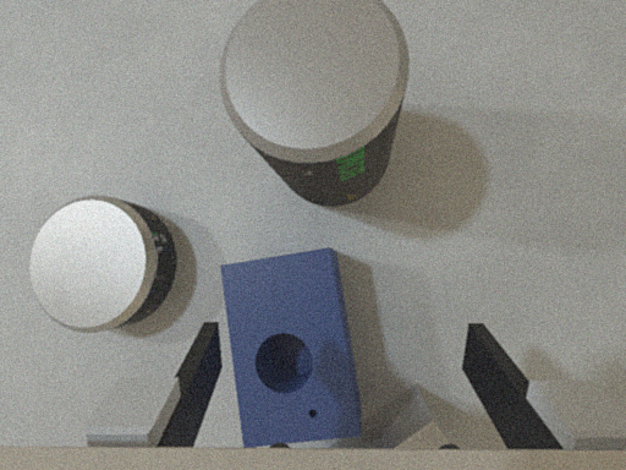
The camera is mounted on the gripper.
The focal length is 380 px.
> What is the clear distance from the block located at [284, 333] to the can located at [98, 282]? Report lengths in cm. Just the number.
5
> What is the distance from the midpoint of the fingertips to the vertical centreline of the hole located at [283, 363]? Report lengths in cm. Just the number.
4
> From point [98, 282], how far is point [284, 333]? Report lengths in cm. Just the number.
12
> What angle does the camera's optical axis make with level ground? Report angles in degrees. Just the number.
81
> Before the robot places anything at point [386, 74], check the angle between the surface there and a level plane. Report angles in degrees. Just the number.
0
